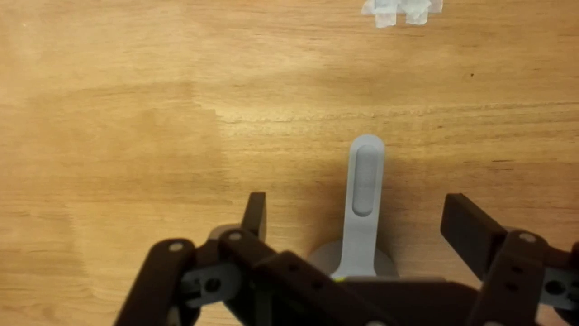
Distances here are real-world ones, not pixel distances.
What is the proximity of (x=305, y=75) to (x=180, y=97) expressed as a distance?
94 millimetres

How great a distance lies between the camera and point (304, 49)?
0.731ft

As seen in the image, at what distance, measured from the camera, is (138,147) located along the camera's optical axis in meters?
0.264

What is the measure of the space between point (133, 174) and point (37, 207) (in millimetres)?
105

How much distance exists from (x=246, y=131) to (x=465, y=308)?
190 millimetres

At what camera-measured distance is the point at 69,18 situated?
0.241 m

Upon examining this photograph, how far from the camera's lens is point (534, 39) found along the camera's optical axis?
20.2 centimetres

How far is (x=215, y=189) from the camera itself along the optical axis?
0.265m

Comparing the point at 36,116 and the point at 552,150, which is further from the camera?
the point at 36,116

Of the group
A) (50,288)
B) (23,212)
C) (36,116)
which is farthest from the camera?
(50,288)

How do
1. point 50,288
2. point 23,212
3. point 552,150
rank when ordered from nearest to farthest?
point 552,150 → point 23,212 → point 50,288

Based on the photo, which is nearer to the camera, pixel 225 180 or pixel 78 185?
pixel 225 180

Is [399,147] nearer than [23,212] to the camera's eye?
Yes

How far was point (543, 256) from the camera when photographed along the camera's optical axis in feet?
0.340

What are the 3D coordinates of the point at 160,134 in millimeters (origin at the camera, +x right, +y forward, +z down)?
(-101, 257, -24)

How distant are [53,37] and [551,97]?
346 millimetres

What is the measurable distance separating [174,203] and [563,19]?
0.963 feet

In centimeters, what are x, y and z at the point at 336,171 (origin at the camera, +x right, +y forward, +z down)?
(3.4, 24.5, 0.5)

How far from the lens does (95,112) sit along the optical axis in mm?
260

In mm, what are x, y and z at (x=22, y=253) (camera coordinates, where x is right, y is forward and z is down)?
(-255, 316, 85)

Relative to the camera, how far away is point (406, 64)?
21.6 cm

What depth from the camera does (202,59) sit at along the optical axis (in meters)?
0.235

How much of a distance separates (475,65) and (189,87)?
19.4 centimetres
